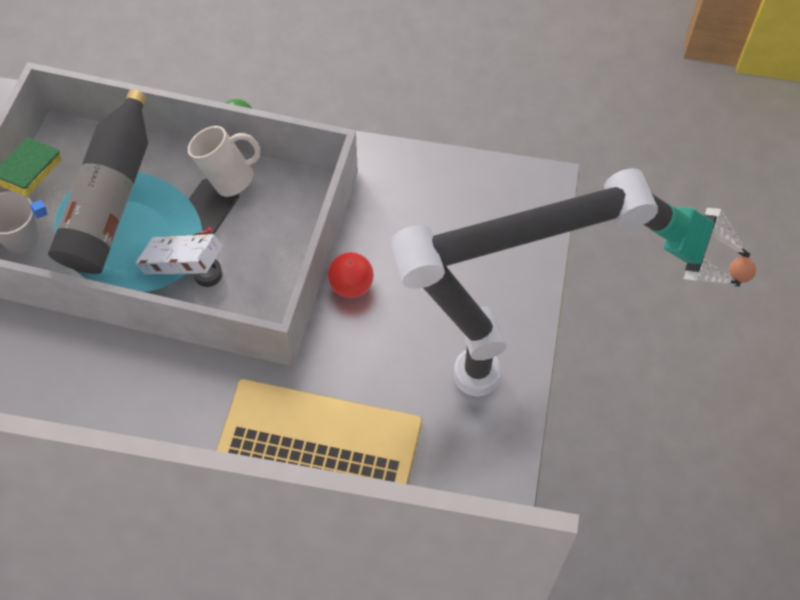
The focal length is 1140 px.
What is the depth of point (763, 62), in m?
3.164
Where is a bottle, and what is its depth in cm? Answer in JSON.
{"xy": [102, 189], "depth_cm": 181.0}
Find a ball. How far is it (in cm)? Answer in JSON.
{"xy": [742, 269], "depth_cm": 173.7}
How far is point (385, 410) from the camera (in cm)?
180.7
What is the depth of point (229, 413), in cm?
180.3
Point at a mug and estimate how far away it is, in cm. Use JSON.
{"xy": [223, 159], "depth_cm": 192.5}
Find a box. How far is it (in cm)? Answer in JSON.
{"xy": [179, 254], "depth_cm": 184.3}
